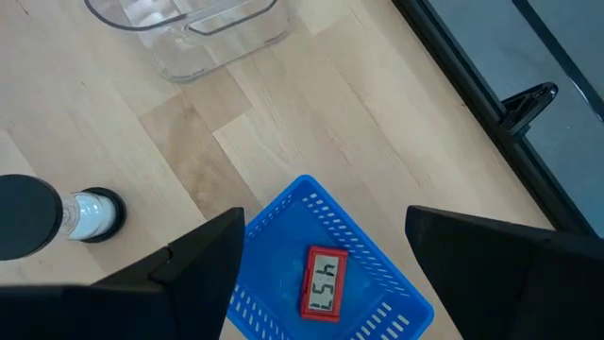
> Estimate how far from the lens the red tag near [325, 282] is. In cm, please. Tell me briefly.
Around 27.0 centimetres.
> How far above or below the gripper's pointing line does the red tag near [325, 282] sit in the in-hand camera? In cm, please. Tell me briefly.
Move 13.3 centimetres down.
